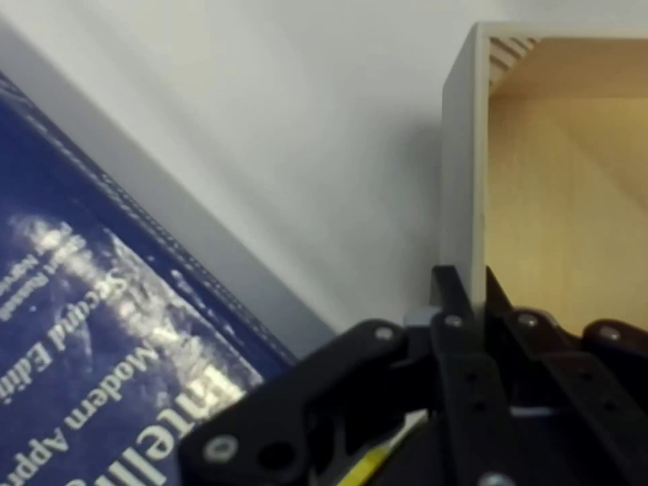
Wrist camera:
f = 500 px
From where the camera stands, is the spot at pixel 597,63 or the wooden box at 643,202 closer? the spot at pixel 597,63
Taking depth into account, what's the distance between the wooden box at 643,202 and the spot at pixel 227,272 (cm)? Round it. about 18 centimetres
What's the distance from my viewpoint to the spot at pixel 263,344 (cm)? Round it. about 17 centimetres
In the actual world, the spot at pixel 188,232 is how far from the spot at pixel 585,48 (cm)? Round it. about 17 centimetres
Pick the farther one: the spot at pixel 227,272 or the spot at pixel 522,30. the spot at pixel 227,272
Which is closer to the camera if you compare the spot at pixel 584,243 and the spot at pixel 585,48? the spot at pixel 585,48
